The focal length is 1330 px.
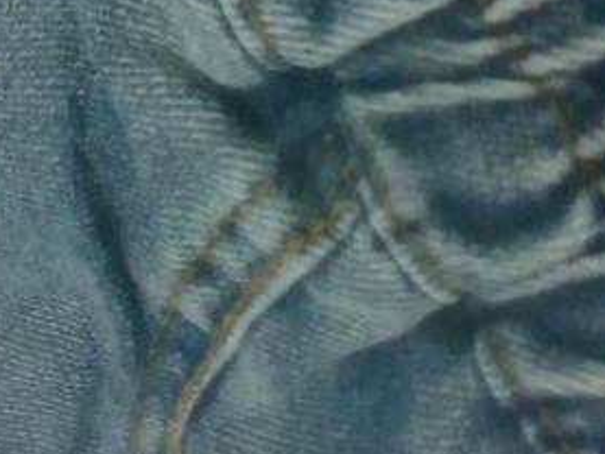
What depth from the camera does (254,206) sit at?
0.486ft

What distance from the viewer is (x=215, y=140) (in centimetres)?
14.9

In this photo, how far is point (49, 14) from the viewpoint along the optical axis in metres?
0.15

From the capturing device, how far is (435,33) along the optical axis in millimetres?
132

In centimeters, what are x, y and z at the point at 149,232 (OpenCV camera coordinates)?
(-1.8, 0.1, 15.8)

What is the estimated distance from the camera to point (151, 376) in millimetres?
165

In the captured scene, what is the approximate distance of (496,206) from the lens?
0.14 m

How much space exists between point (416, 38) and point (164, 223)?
1.59 inches

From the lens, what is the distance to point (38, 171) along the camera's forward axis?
161 mm

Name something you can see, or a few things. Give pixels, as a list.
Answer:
- ruffles (582, 103)

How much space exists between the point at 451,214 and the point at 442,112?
1.1 centimetres

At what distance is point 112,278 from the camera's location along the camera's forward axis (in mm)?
164

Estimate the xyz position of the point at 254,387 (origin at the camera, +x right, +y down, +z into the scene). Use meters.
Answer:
(-0.006, 0.019, 0.157)

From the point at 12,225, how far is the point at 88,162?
0.049 feet
